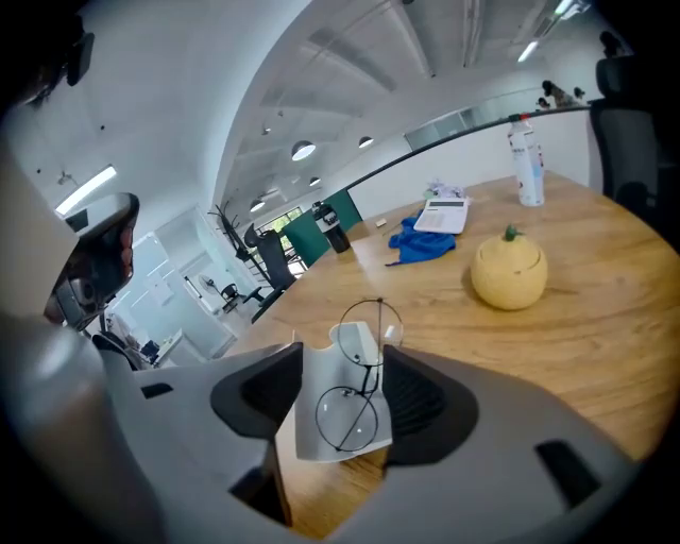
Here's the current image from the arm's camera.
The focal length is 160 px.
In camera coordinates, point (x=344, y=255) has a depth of 0.6 m.
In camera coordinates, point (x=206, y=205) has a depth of 2.4 m.
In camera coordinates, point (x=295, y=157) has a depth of 2.8 m.
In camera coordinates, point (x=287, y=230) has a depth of 1.2 m.
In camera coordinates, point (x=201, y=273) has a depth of 3.4 m.
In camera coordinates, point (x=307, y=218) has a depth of 1.1 m.
